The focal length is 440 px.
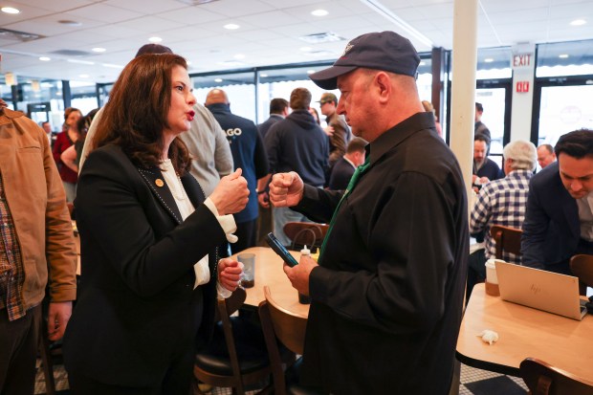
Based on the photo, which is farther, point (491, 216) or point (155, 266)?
point (491, 216)

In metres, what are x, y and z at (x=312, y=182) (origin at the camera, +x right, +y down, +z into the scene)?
(0.16, -0.15, 4.38)

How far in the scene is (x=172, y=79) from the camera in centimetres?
132

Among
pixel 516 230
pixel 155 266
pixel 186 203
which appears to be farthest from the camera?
pixel 516 230

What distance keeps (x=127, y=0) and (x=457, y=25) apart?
13.3ft

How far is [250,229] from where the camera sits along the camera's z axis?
3654mm

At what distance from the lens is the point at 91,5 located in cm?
526

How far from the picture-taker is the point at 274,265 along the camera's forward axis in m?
2.58

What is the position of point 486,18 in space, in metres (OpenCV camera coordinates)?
(2.56, -2.41, 5.98)

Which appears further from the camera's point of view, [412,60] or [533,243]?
[533,243]

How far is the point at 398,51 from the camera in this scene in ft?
3.88

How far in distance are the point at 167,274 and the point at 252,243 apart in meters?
2.66

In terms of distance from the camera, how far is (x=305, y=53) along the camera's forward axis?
8.63 m

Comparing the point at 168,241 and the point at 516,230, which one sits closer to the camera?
the point at 168,241

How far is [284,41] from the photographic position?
758 centimetres

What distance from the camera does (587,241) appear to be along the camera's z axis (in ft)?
7.51

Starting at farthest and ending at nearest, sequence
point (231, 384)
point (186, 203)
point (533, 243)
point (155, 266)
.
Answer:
point (533, 243) > point (231, 384) > point (186, 203) > point (155, 266)

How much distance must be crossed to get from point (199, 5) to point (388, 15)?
2.52 m

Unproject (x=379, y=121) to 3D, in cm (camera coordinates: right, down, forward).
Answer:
(23, -21, 121)

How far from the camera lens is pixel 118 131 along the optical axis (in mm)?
1271

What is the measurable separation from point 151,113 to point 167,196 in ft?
0.80

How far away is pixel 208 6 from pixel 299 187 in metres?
4.62

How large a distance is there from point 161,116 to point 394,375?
96cm
